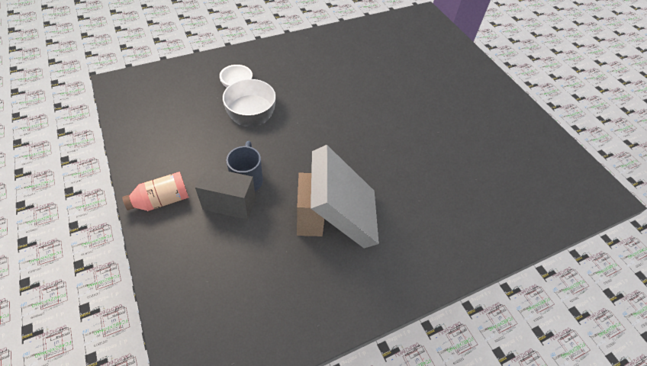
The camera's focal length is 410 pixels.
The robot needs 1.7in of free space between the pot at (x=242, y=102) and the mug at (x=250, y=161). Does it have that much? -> Yes
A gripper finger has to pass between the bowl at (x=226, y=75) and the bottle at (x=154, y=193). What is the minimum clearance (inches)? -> 11.7
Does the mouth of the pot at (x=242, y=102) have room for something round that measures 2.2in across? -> Yes
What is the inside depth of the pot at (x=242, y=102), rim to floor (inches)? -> 1.8
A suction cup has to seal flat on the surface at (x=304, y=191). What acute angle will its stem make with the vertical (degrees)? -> 0
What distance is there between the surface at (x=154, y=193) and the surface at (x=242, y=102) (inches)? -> 13.7
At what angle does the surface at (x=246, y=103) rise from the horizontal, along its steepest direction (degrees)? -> 0
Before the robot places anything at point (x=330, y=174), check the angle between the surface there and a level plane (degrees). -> 50
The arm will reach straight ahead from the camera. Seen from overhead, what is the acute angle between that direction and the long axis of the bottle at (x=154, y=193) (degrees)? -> 60
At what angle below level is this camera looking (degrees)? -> 54
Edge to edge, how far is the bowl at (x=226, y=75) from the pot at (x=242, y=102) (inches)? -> 0.4
